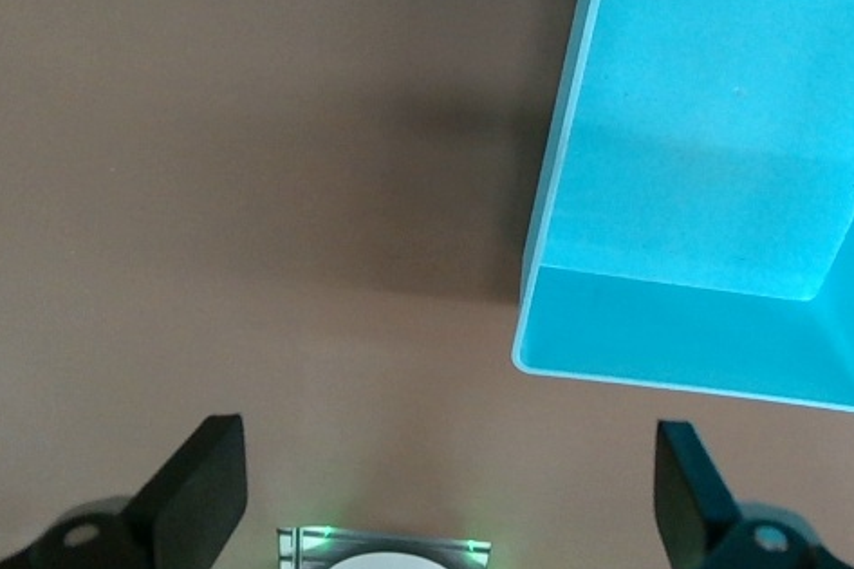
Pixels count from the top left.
forward fingertip travel left to the blue box near (820, 67) - 277 mm
gripper lateral delta to the blue box near (820, 67) - 209 mm to the right
vertical aim offset for the blue box near (820, 67), gripper frame - 100 mm up
